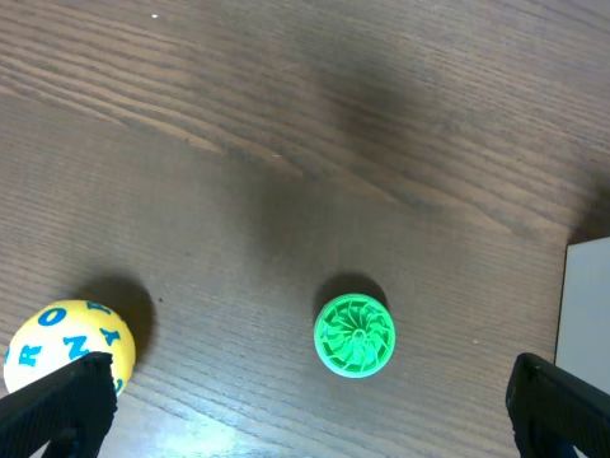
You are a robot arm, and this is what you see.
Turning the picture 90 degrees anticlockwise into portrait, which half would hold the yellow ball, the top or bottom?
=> bottom
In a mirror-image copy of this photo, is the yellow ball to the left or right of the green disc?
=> right
